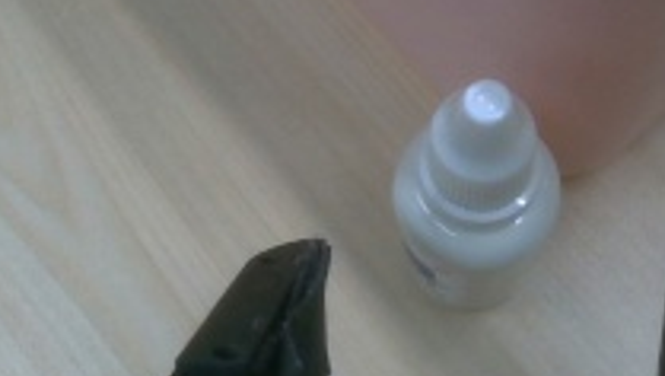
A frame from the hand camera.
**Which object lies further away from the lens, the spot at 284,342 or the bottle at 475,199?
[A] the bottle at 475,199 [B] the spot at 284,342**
A

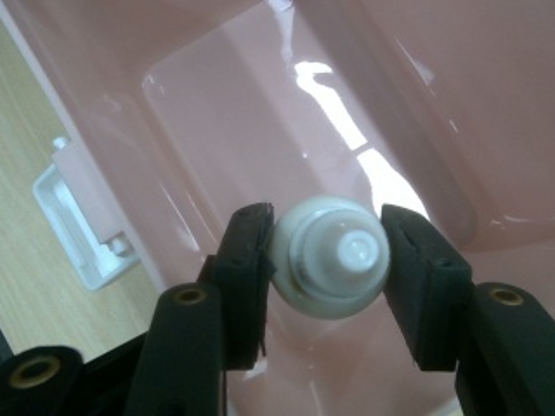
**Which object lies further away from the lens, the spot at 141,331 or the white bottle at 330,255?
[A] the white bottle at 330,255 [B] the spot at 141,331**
B

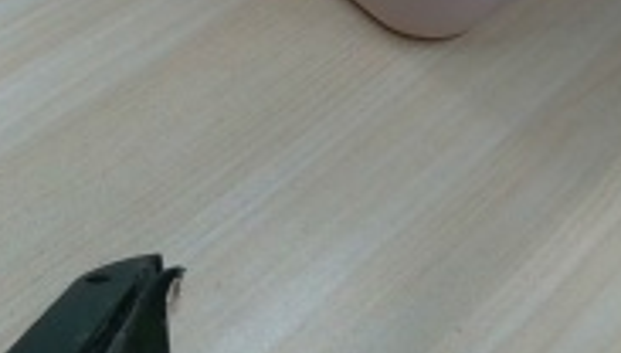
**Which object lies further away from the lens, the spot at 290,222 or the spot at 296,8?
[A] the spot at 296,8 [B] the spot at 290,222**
A

